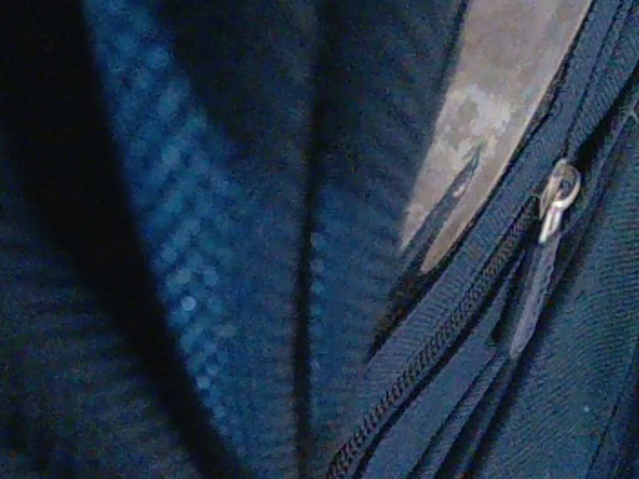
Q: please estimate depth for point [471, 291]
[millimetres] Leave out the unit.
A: 176
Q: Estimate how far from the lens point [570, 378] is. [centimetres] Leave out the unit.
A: 23.9
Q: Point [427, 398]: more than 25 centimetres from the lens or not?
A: No.
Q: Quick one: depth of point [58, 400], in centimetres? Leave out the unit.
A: 5.1
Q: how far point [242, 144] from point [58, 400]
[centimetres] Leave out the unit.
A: 2.3
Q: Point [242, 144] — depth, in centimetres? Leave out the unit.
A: 5.2
